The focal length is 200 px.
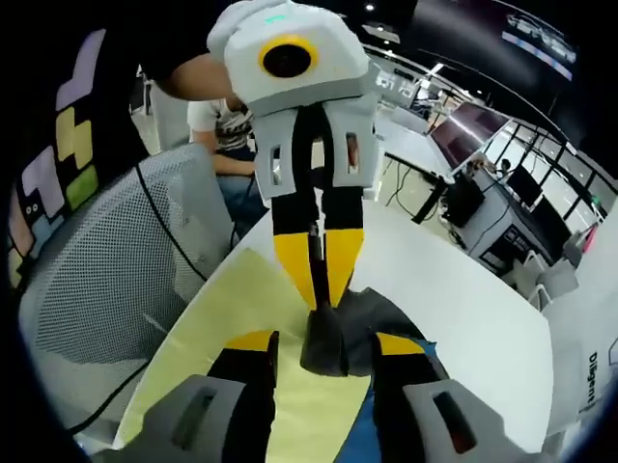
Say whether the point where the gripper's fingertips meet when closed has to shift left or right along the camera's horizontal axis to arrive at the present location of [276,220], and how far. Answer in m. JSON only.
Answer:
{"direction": "left", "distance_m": 0.038}

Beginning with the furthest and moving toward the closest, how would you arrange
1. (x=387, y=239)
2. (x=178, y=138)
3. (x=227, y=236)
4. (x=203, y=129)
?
1. (x=178, y=138)
2. (x=203, y=129)
3. (x=387, y=239)
4. (x=227, y=236)

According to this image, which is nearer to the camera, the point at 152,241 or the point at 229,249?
the point at 152,241

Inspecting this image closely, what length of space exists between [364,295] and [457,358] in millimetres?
225

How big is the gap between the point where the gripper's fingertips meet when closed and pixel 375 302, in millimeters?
153

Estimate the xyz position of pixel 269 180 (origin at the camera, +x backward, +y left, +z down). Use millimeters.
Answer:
(-118, 31, -37)

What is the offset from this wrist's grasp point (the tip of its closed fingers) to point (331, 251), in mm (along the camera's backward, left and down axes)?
(17, 6, -50)

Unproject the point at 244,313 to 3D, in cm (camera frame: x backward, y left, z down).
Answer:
(-23.0, 9.5, 8.9)

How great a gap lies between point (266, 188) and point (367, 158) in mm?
63

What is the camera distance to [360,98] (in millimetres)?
98

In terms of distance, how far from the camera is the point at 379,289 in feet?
1.024

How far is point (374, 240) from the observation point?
381mm

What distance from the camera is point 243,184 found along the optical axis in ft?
2.003

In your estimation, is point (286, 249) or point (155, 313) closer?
point (286, 249)

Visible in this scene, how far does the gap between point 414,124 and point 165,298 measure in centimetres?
439.7

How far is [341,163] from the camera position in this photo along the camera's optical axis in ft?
0.349

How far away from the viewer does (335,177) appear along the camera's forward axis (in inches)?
4.21

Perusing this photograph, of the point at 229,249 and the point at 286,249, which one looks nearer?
the point at 286,249

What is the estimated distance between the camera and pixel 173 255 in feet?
0.693

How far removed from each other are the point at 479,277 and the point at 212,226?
606 millimetres

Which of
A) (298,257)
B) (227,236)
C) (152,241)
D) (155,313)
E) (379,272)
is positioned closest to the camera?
(298,257)

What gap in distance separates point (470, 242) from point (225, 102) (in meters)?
2.348

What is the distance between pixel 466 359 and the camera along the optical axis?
26.0cm

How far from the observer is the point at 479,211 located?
1.739 metres

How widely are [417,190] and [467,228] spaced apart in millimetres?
787

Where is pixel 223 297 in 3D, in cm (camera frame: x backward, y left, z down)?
(-23.3, 12.5, 7.2)

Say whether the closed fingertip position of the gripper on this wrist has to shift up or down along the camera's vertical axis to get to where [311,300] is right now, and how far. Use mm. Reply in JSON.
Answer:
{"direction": "up", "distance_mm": 21}
